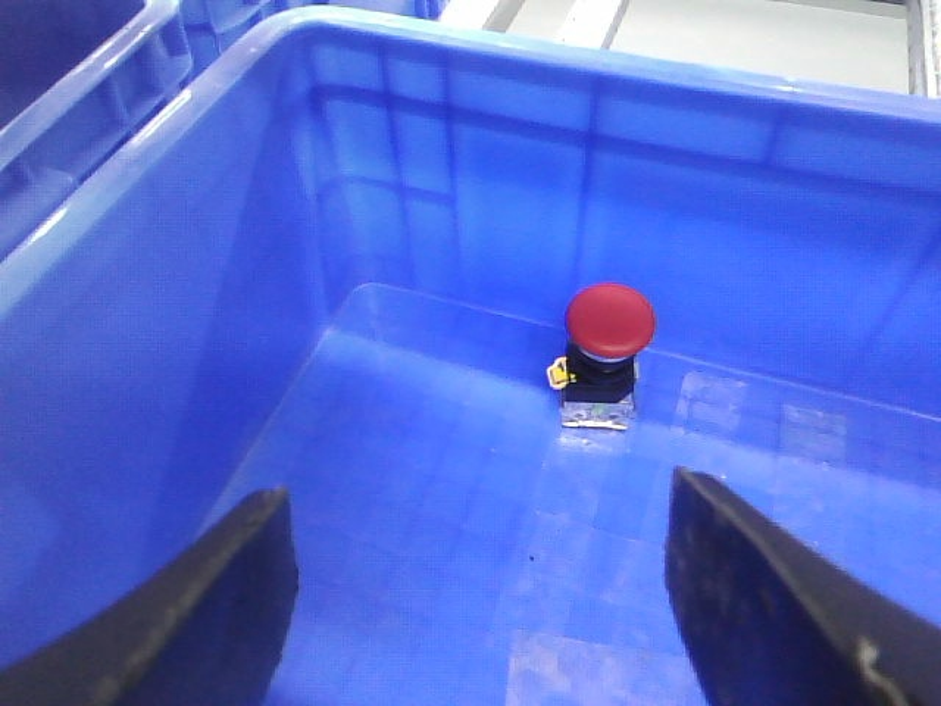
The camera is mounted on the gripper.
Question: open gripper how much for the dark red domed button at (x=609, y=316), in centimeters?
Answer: Something like 3.7 centimeters.

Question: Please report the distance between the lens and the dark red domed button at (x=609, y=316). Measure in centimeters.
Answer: It's 31.1 centimeters away.

